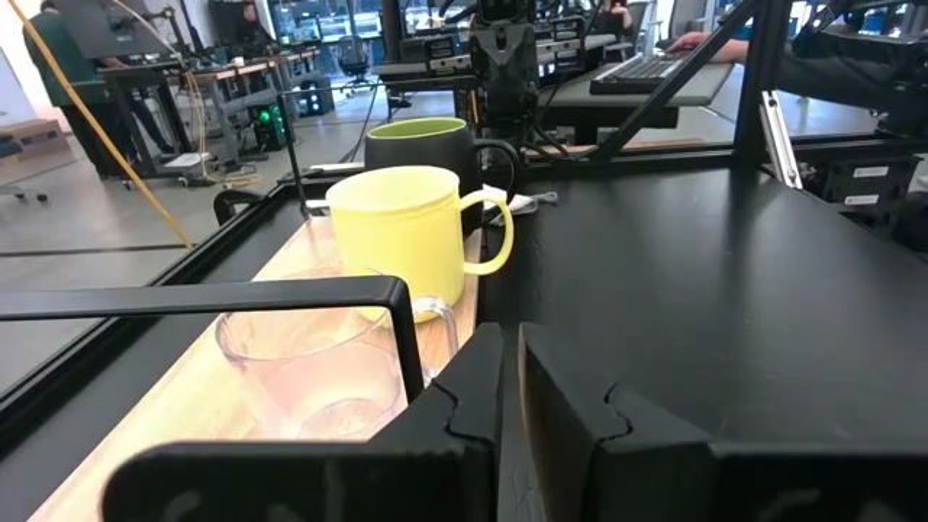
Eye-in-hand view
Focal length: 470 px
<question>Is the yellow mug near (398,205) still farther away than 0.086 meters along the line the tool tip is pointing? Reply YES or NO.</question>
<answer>YES.</answer>
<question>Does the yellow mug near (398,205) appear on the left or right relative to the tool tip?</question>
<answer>Going by the photo, left.</answer>
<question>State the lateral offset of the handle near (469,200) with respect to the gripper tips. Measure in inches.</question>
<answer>0.4 inches left or so.</answer>
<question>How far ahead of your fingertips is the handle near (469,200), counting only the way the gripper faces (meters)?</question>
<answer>0.217 meters.</answer>
